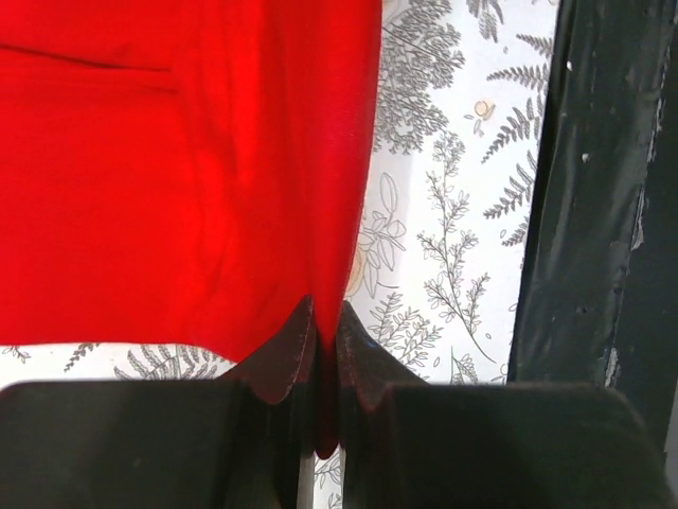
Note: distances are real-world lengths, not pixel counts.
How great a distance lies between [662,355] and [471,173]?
0.588 ft

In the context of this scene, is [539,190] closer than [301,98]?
No

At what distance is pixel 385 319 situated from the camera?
0.722ft

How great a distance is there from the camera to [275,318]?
170mm

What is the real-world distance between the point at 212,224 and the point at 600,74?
22.7 cm

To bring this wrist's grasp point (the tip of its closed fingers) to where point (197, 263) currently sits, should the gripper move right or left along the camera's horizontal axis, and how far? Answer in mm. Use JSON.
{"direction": "left", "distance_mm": 56}

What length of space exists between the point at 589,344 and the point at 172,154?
10.06 inches

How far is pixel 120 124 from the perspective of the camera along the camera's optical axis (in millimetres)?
175

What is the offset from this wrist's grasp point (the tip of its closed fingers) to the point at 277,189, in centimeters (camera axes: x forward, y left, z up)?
(1.5, 2.0, 4.5)

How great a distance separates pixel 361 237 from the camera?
212 millimetres

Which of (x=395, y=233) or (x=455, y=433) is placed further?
(x=395, y=233)

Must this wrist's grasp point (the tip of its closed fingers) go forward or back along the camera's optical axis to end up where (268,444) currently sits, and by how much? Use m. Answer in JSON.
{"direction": "back", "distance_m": 0.099}

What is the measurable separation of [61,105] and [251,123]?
8.2 cm

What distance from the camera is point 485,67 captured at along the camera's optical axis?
0.707 ft

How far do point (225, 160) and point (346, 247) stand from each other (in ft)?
0.218

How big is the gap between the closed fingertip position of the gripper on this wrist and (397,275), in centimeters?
7.9

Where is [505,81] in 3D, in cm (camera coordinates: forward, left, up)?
(21.9, -9.3, 9.4)

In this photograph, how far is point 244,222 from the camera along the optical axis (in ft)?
0.562

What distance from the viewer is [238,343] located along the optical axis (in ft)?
0.586

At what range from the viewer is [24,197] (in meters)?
0.175

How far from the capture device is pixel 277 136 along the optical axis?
0.532 feet

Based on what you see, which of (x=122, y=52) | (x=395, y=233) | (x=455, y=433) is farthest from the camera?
(x=395, y=233)

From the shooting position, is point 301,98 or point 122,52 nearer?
point 301,98

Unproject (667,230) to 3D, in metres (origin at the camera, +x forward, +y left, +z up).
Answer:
(0.252, -0.207, 0.017)

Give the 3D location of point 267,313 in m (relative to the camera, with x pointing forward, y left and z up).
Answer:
(0.173, 0.026, -0.023)

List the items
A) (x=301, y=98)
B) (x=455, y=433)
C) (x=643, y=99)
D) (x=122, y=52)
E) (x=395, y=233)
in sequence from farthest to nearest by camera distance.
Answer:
(x=643, y=99)
(x=395, y=233)
(x=122, y=52)
(x=301, y=98)
(x=455, y=433)

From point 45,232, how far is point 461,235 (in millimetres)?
200
